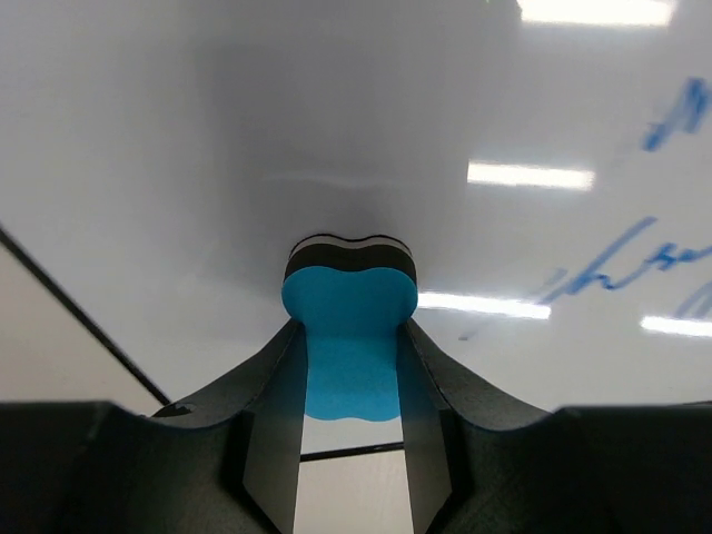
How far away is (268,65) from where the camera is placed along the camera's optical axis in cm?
11.4

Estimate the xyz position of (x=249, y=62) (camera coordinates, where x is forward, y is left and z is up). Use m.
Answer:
(0.114, 0.029, 0.055)

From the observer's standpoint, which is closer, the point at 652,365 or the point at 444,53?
the point at 444,53

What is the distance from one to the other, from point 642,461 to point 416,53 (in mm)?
104

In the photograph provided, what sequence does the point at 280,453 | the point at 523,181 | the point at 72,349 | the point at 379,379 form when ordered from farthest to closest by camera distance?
the point at 72,349, the point at 379,379, the point at 523,181, the point at 280,453

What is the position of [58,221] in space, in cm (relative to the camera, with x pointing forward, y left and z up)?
(15.1, 10.5, 1.8)

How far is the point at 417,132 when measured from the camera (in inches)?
4.76

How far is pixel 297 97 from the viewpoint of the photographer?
4.66 inches

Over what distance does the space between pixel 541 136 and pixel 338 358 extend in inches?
3.55

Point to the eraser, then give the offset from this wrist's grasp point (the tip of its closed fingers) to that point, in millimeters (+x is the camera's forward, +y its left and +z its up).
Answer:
(349, 350), offset (-7, 1, -8)

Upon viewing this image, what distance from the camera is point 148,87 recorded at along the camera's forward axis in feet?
0.394

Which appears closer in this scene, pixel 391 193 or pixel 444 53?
pixel 444 53

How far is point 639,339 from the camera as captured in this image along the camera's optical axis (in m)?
0.160

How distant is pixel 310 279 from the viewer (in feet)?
0.430

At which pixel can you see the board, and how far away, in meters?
[334, 134], 0.123 meters

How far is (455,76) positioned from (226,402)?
9.4 cm

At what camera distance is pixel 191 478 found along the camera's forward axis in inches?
2.08

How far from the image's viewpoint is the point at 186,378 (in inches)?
7.86
